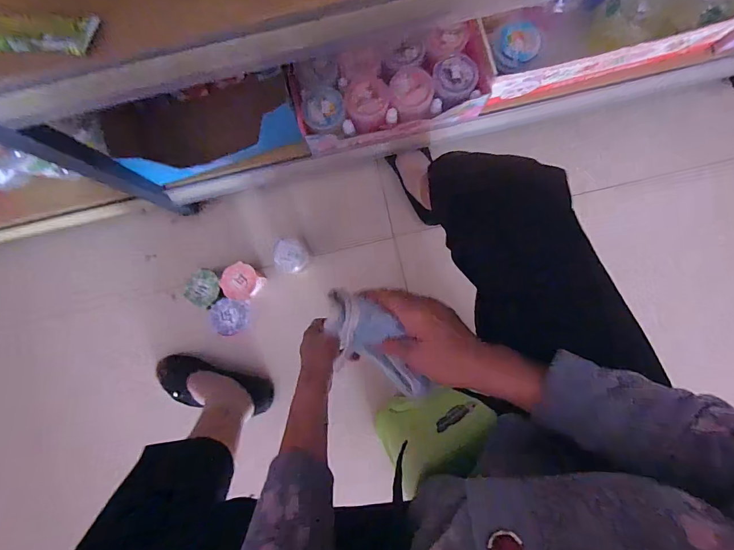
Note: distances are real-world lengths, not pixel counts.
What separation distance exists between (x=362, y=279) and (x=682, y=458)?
0.570m

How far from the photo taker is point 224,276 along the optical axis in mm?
716

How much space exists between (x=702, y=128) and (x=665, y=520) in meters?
0.882

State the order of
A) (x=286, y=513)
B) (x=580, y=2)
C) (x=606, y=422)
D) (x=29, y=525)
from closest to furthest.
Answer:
(x=606, y=422), (x=286, y=513), (x=580, y=2), (x=29, y=525)

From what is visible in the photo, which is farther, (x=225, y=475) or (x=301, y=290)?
(x=301, y=290)

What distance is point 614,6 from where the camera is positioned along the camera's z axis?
0.583m

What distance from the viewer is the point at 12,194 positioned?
68.1 centimetres

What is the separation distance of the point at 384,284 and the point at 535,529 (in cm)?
56.1

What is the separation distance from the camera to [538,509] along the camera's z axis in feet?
0.796

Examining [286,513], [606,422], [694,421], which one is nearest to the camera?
[694,421]

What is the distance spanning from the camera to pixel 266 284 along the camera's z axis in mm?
769

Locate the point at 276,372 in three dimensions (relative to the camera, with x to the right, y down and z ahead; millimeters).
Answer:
(-183, 192, 774)

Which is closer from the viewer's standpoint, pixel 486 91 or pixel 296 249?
pixel 486 91

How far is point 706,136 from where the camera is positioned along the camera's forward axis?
2.536 ft

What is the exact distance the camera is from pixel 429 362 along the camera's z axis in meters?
0.371

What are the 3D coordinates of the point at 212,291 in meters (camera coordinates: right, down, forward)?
(-0.290, 0.029, 0.714)

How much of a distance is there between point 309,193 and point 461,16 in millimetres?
408

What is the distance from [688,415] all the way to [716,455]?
27mm

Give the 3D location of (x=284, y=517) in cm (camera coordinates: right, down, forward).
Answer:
(-7.4, 21.7, 35.5)

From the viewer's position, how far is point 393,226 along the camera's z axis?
0.766 meters

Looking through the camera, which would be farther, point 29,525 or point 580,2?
point 29,525

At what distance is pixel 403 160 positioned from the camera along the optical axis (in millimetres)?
732

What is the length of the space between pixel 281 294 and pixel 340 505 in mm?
443
